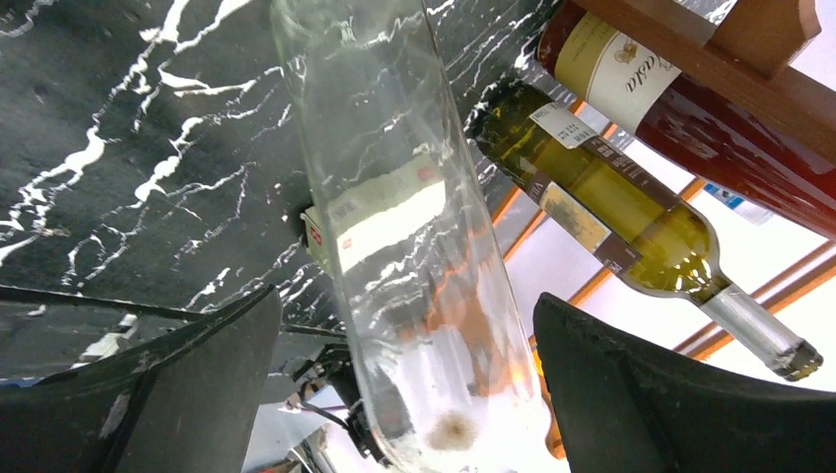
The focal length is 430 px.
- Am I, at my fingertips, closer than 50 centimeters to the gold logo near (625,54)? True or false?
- True.
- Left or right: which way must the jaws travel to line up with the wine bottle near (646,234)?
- Confirmed: right.
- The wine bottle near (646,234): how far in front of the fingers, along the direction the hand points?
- Roughly 11.4 centimeters ahead of the tips.
